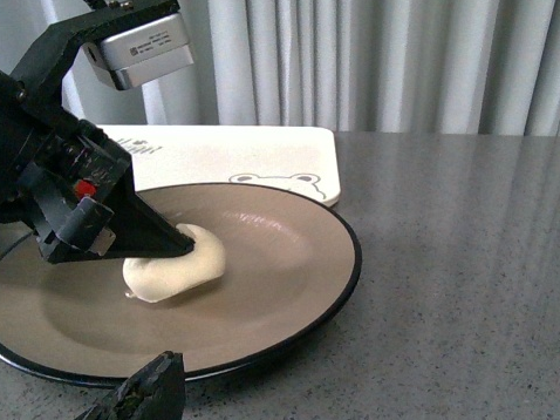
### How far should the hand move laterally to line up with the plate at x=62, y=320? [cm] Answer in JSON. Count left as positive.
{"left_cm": 15.6}

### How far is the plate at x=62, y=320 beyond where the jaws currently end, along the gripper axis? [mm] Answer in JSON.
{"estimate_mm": 131}

